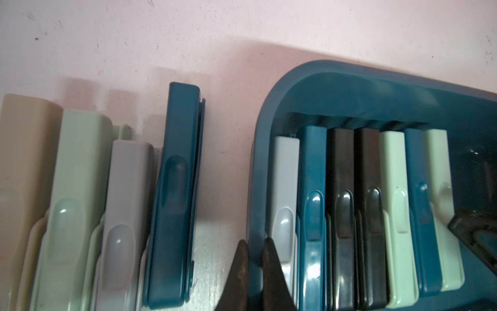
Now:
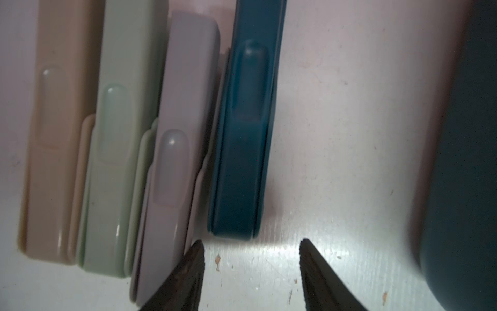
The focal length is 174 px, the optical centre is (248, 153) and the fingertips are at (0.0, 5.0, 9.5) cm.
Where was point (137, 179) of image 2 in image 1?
[84, 272]
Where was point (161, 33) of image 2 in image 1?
[107, 148]
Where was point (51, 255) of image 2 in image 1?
out of view
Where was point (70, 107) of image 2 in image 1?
[18, 220]
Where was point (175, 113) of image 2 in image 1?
[119, 212]
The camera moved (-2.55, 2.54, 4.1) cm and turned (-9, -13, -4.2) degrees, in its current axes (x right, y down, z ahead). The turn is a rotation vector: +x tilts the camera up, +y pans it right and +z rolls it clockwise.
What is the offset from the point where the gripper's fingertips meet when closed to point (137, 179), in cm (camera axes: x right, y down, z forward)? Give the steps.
Match in image 1: (84, 272)
Lens distortion: small, but non-square pixels can throw off triangulation
Depth by eye ≈ 8.2 cm
Right of the camera = (x - centre x) * depth / focal length = (137 - 248) * 8.2 / 174 = -5.2 cm
Down from the camera = (y - centre y) * depth / focal length = (179 - 153) * 8.2 / 174 = 1.2 cm
Offset = (right, down, depth) - fingertips = (-5.2, 1.2, 8.2) - (0.0, 5.0, 9.5) = (-5.2, -3.8, -1.3) cm
Between the fingers? no
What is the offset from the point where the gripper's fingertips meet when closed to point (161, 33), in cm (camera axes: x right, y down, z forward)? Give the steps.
Match in image 1: (107, 148)
Lens distortion: small, but non-square pixels can throw off triangulation
Depth by eye ≈ 8.0 cm
Right of the camera ≈ -4.0 cm
Down from the camera ≈ -5.2 cm
Offset = (right, down, depth) - fingertips = (-4.0, -5.2, 8.0) - (0.0, 5.0, 9.5) = (-4.0, -10.2, -1.5) cm
Between the fingers? no
